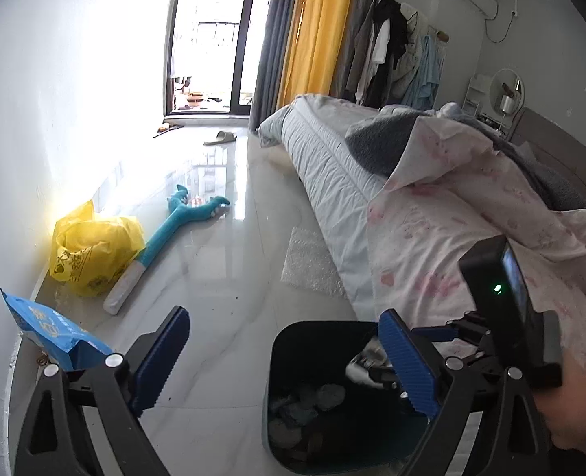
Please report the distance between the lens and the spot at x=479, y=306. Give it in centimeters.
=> About 12.2 centimeters from the camera.
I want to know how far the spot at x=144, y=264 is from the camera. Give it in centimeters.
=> 66.4 centimeters or so.
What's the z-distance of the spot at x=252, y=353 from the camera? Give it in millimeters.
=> 565 millimeters, roughly.
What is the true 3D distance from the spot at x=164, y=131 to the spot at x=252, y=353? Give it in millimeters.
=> About 1790 millimeters.
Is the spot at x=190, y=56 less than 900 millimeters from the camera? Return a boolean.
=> false
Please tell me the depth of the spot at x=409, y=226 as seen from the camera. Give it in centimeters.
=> 37.6 centimeters.
